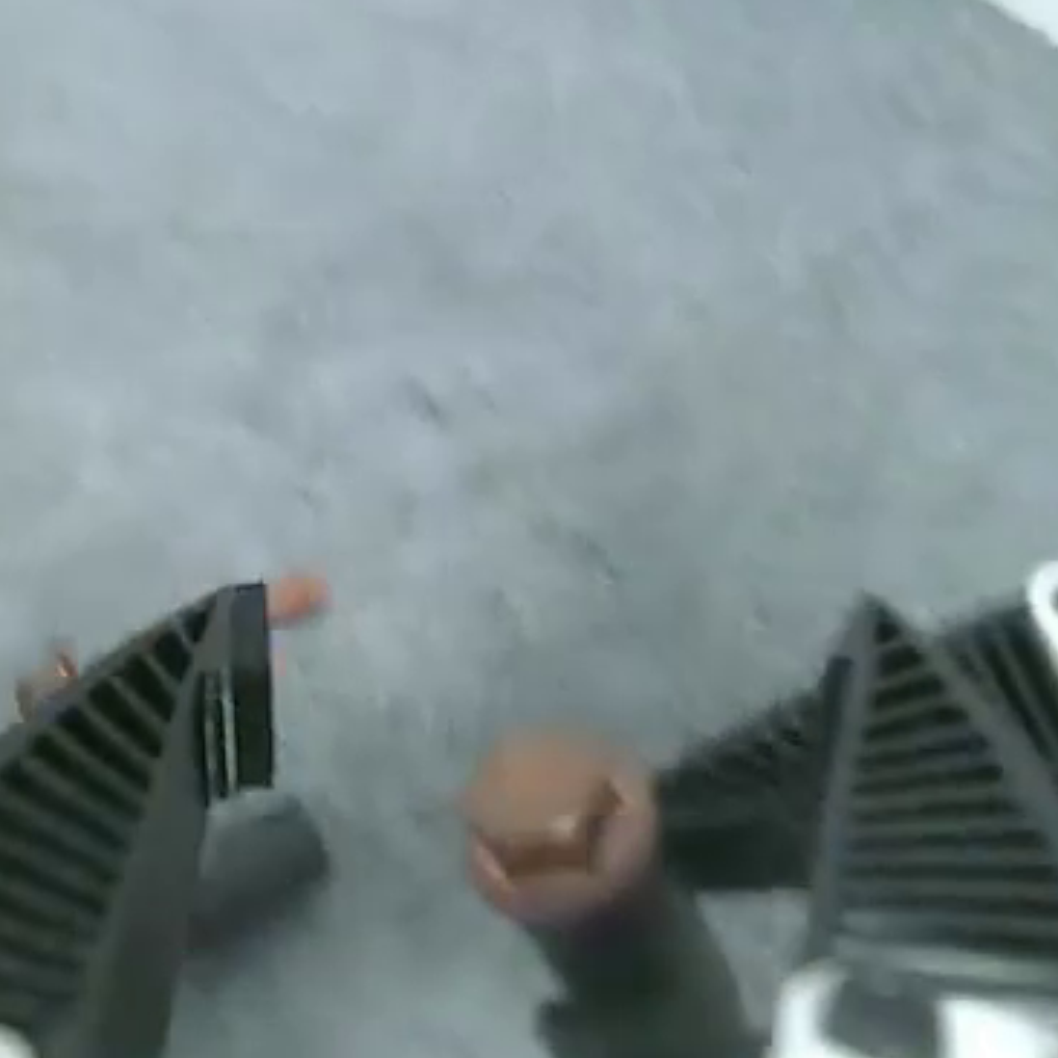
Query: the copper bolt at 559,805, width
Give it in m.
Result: 0.019 m
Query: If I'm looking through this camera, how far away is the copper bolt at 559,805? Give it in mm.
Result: 132 mm
